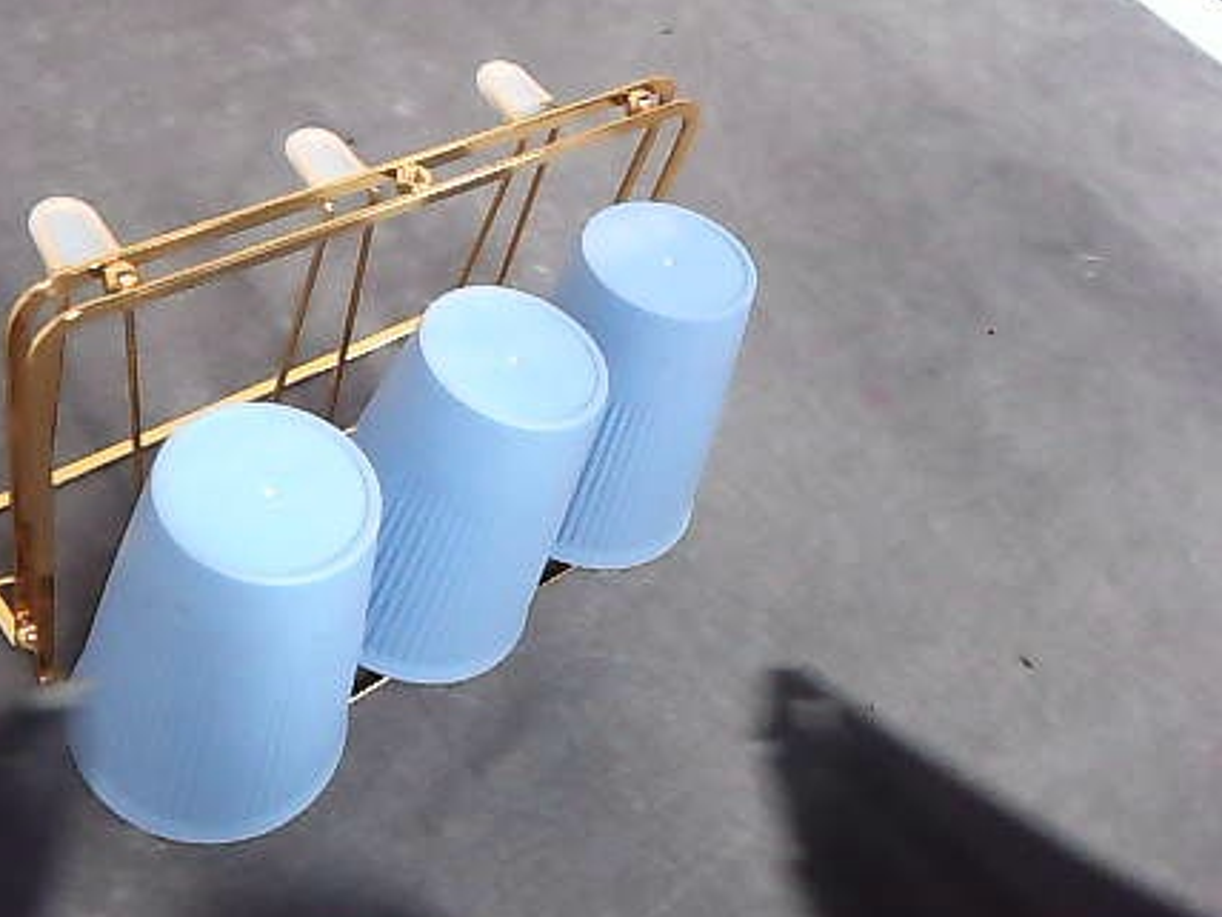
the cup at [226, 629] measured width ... 2.6 in
